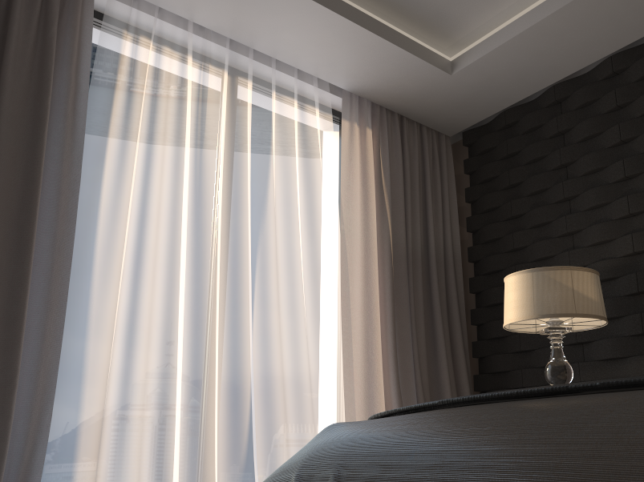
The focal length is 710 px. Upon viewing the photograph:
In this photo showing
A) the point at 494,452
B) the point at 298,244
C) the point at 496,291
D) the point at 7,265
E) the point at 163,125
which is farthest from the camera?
the point at 496,291

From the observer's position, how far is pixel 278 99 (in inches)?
152

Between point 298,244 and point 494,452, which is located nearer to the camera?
point 494,452

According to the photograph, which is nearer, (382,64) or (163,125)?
(163,125)

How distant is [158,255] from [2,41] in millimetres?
1053

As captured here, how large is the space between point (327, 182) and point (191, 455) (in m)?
1.63

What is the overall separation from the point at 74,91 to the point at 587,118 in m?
2.59

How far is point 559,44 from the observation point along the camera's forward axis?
357 cm

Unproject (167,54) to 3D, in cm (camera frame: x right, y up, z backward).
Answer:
(-72, 88, -340)

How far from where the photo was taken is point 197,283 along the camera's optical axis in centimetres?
329

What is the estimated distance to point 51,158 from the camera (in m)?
2.90

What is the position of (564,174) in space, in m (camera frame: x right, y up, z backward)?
(1.36, 0.38, -3.86)

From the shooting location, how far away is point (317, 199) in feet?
12.6

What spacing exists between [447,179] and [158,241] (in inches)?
82.7

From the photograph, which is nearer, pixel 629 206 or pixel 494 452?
pixel 494 452

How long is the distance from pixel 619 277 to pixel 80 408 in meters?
2.53

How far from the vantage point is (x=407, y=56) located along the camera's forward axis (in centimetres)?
375

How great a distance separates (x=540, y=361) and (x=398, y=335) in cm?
79

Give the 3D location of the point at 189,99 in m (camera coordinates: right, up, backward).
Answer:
(-0.62, 0.67, -3.40)

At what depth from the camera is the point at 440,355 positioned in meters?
4.05

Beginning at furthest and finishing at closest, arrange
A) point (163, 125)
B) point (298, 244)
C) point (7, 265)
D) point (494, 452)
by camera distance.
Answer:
1. point (298, 244)
2. point (163, 125)
3. point (7, 265)
4. point (494, 452)

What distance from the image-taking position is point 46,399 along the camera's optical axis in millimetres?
2677

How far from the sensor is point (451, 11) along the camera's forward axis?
364cm
